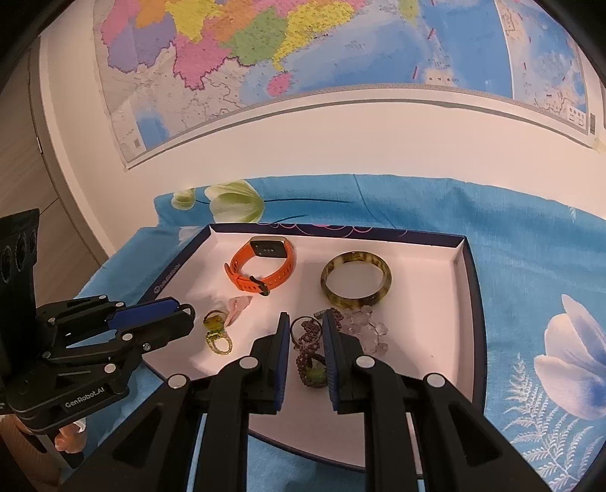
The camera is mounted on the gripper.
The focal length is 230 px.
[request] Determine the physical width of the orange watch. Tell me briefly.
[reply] The orange watch: about 2.6 inches.
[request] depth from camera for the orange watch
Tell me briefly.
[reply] 9.5 inches.
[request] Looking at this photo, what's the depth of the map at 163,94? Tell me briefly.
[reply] Roughly 10.8 inches from the viewpoint.
